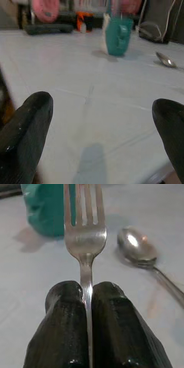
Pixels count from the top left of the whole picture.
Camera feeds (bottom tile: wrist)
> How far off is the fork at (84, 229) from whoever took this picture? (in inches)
Approx. 4.9 inches
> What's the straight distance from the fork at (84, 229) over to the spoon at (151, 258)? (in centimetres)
Approx. 16.0 centimetres
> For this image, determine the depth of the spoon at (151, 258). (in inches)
Approx. 10.7 inches
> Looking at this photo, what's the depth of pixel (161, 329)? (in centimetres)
Approx. 19.0 centimetres
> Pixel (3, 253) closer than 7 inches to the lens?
Nope
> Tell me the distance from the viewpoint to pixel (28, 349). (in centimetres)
Approx. 6.4 centimetres
